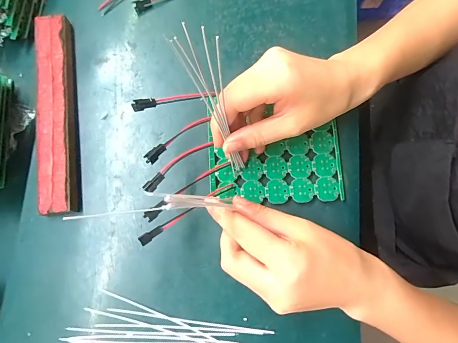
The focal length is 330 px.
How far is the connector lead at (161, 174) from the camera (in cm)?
26.8
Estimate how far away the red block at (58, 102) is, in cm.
31.2
